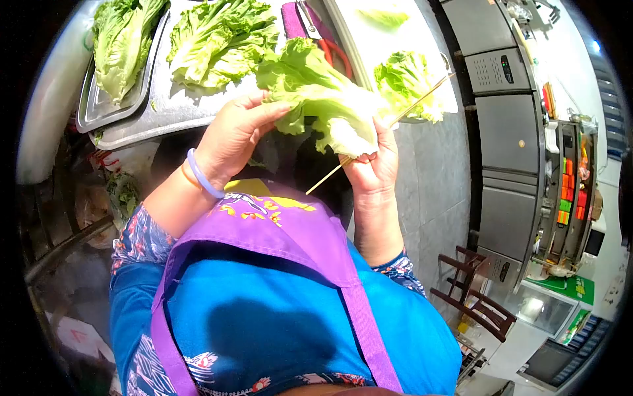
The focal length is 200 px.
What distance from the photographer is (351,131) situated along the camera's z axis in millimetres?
233

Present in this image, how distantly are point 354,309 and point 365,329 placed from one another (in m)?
0.024

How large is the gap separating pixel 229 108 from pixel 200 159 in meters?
0.064

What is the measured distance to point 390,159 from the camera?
0.254 meters

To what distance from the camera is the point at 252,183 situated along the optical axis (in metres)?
0.404

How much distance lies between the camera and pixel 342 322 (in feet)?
0.543

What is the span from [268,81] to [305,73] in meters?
0.045

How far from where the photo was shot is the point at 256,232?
168 mm

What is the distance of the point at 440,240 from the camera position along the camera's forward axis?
1.597 meters

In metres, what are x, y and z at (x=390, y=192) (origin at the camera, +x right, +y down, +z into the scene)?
(0.091, -0.012, 0.276)

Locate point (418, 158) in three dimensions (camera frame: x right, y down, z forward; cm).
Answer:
(62.6, -28.6, 125.1)

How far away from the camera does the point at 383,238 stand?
0.306 meters

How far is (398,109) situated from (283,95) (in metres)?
0.201

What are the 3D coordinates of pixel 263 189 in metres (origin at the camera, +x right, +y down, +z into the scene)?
(-0.129, -0.022, 0.408)

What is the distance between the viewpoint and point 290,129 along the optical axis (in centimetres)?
23.7

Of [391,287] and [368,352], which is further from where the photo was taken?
[391,287]

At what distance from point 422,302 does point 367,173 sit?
0.181 m

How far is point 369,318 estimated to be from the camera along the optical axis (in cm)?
16.7

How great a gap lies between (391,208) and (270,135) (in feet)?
2.394
